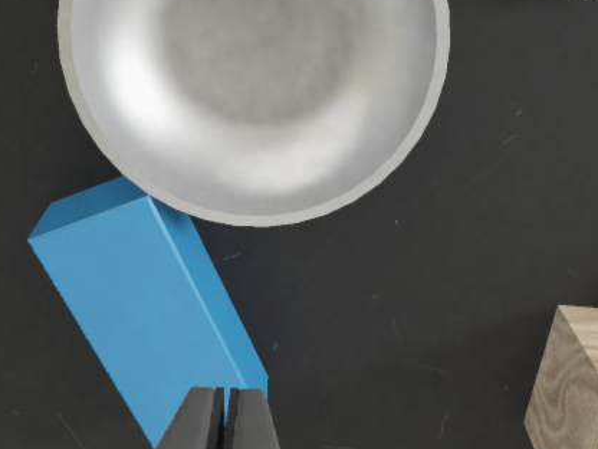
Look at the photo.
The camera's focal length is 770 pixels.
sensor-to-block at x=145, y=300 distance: 0.21 m
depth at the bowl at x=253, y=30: 0.20 m
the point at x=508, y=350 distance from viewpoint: 0.25 m
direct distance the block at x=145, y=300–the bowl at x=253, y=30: 0.08 m
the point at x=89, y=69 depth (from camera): 0.19 m
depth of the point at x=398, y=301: 0.24 m
